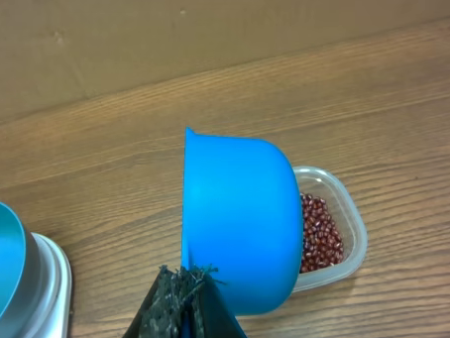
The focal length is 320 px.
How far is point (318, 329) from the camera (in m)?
0.308
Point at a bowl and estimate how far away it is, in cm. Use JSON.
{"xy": [318, 183], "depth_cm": 33.0}
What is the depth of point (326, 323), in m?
0.310
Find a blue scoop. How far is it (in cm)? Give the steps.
Position in the image: (241, 238)
Edges: (182, 221), (301, 224)
Size in pixels = √((301 − 182)² + (224 − 221)²) = 119 px
True size ≈ 3.9 cm
Distance = focal length × true size ÷ size in pixels = 320 × 3.9 ÷ 119 = 10.5 cm
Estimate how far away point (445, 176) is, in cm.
37.5
